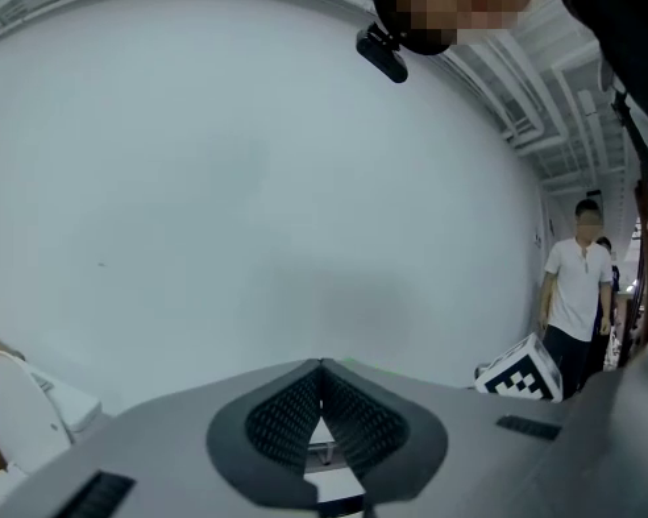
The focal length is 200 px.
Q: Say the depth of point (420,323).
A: Its depth is about 26.8 in.
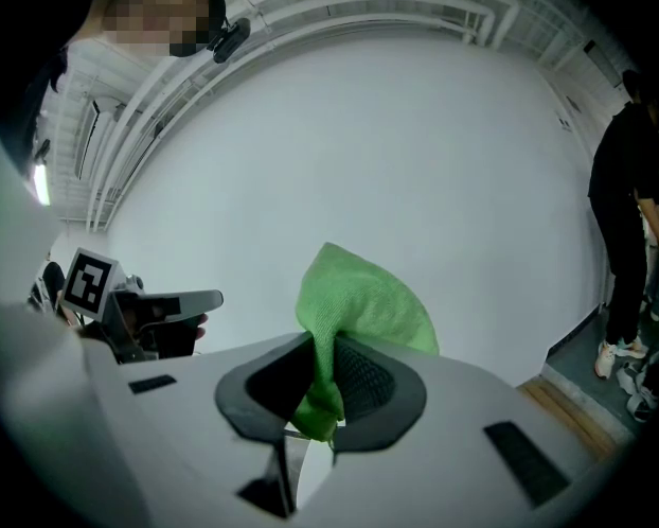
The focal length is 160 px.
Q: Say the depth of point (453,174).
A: Its depth is about 18.7 in.
